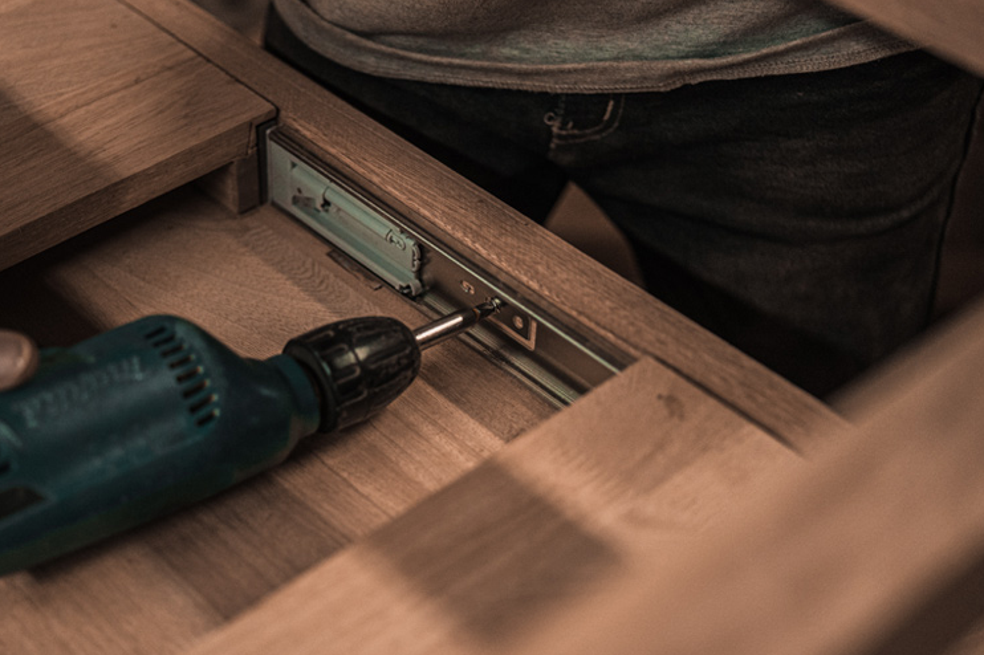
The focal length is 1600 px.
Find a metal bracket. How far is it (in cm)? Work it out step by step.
Pixel: (430, 271)
Edge pixels: (260, 143), (600, 382)
Size in pixels = √((600 − 260)² + (382 − 143)²) = 416 px
Actual size ≈ 20.4 cm
Distance from the camera = focal length × actual size ÷ size in pixels = 1600 × 20.4 ÷ 416 = 78.5 cm
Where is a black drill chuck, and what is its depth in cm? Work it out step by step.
Pixel: (357, 366)
Edge pixels: (312, 381), (419, 346)
Size in pixels = √((419 − 312)² + (381 − 346)²) = 113 px
Actual size ≈ 4.9 cm
Distance from the camera = focal length × actual size ÷ size in pixels = 1600 × 4.9 ÷ 113 = 69.4 cm
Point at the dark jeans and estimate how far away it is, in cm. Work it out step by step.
Pixel: (727, 187)
Edge pixels: (265, 44), (939, 240)
Size in pixels = √((939 − 265)² + (240 − 44)²) = 702 px
Actual size ≈ 41.3 cm
Distance from the camera = focal length × actual size ÷ size in pixels = 1600 × 41.3 ÷ 702 = 94.1 cm
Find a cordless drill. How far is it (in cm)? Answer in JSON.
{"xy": [101, 427], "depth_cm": 62.4}
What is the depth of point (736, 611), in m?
0.46
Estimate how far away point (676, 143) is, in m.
0.91
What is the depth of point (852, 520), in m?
0.47
